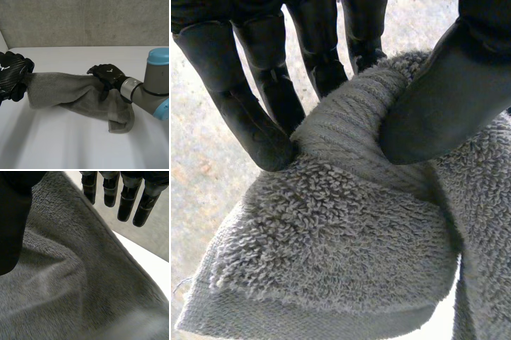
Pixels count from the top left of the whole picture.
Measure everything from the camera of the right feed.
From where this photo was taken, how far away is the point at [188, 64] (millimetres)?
Maybe 700 mm.
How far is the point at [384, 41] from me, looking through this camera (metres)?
Depth: 0.859 m.
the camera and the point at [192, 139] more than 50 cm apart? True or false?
True
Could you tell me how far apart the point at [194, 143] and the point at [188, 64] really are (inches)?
Somewhere around 7.7 in.
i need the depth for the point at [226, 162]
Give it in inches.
Somewhere near 27.7 in.
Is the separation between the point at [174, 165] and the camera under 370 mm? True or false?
False
